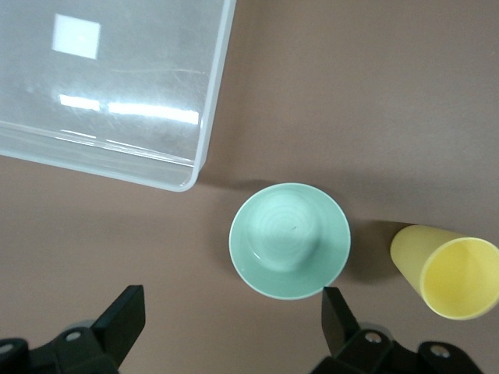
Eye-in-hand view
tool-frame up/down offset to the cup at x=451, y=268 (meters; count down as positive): 0.035
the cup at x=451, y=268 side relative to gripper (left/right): right
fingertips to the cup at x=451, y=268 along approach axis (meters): 0.153
